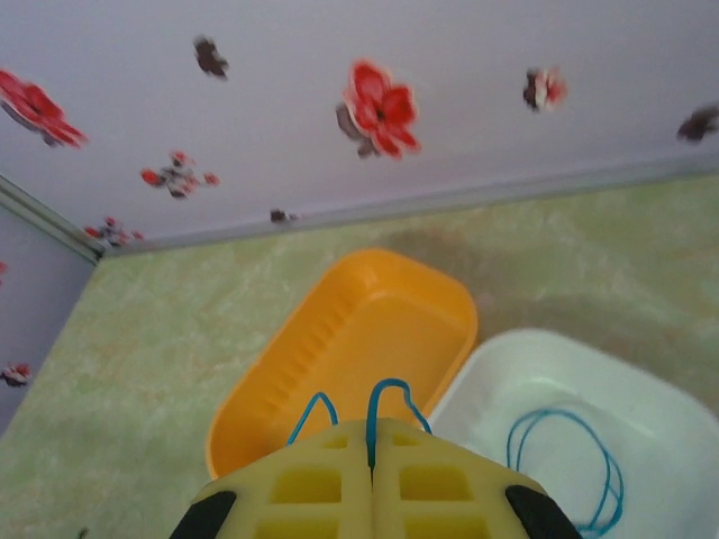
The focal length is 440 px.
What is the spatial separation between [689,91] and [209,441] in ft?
1.663

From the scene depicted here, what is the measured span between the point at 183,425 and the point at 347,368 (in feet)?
0.660

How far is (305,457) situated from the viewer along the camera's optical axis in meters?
0.074

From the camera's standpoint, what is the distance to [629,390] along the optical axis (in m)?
0.290

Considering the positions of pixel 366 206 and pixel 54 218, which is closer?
pixel 366 206

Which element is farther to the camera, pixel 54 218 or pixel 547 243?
pixel 54 218

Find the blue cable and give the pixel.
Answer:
(562, 455)

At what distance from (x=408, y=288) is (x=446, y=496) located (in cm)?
35.3

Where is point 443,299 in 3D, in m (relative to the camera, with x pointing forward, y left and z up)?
(0.392, -0.072, -0.026)

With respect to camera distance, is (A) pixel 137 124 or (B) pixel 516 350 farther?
(A) pixel 137 124

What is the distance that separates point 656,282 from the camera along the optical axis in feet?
1.172

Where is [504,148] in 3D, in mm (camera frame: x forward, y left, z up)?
(454, -148, 127)

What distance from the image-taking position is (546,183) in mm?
463

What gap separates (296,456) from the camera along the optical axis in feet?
0.244

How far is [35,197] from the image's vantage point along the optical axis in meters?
0.688

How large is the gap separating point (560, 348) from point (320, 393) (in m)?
0.219

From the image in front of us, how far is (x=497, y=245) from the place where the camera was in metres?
0.439

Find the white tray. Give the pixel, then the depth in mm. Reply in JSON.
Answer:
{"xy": [663, 405], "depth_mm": 272}

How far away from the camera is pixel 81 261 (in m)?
0.773
